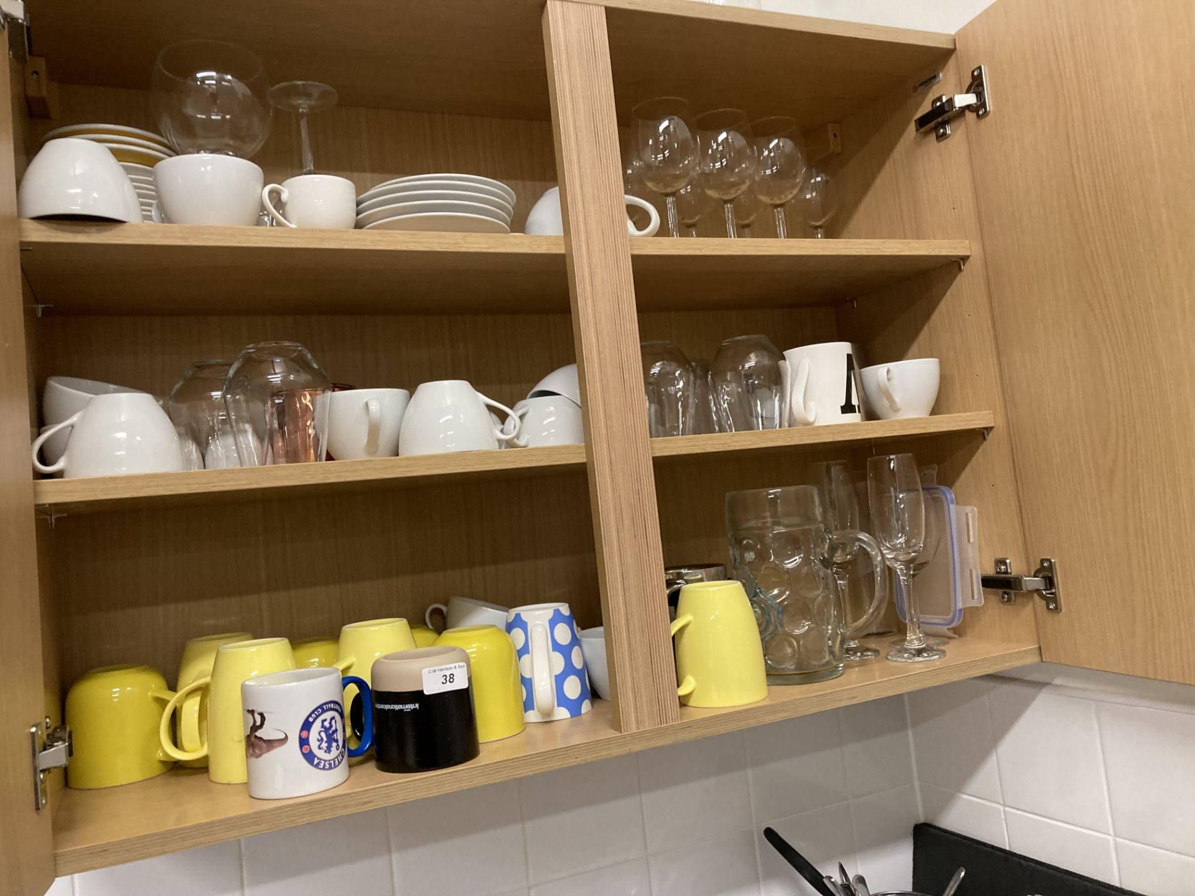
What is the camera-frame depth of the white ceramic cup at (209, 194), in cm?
90.5
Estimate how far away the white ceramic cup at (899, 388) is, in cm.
119.7
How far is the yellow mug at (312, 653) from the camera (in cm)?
102.2
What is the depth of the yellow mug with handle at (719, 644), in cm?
100.6
